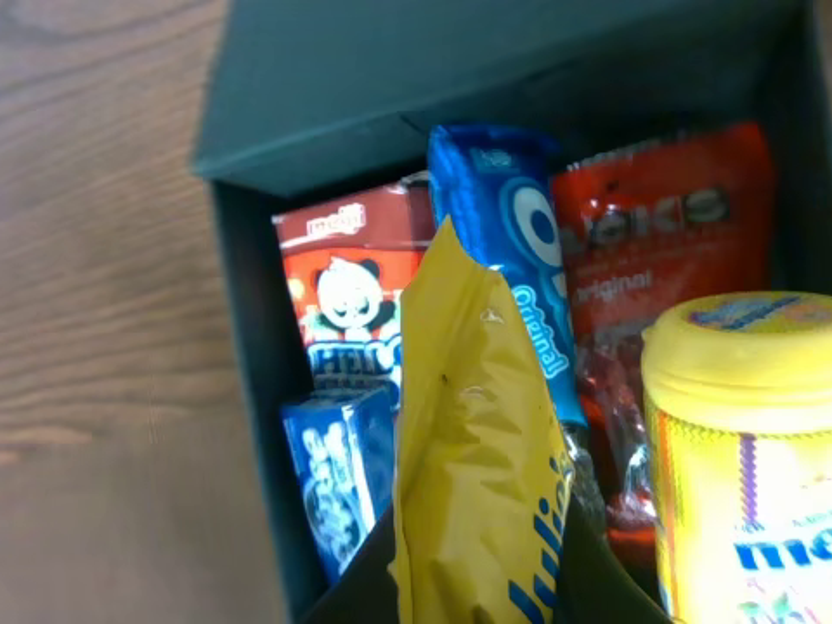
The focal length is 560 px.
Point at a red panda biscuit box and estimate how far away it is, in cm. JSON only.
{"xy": [354, 240], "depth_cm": 20.2}
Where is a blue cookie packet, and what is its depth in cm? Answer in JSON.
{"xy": [338, 425], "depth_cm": 18.4}
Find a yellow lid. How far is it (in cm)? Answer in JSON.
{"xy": [770, 363], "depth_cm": 12.1}
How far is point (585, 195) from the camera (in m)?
0.222
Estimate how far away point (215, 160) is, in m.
0.196
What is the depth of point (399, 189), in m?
0.198
